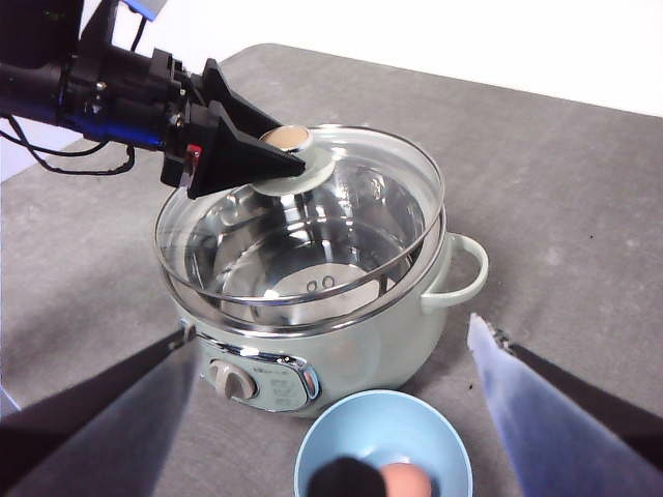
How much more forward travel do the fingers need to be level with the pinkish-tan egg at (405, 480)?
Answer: Estimated 14.4 cm.
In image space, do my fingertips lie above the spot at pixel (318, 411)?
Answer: Yes.
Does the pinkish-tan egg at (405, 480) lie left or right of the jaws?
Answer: Right, that's it.
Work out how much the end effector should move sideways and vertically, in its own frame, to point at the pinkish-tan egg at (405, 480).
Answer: It's 4.9 cm to the right and 21.3 cm down.
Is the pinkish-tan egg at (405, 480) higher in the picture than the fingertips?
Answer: No.
